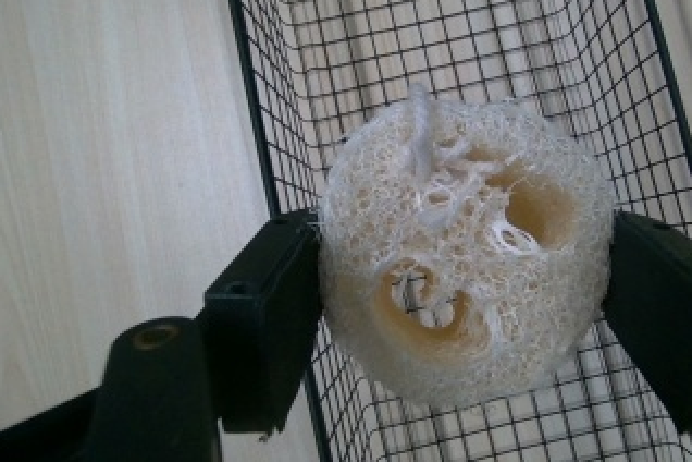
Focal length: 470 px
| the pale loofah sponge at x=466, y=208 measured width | 5.6 cm. |
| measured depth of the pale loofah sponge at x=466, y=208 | 8.6 cm. |
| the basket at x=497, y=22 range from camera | 24.7 cm. |
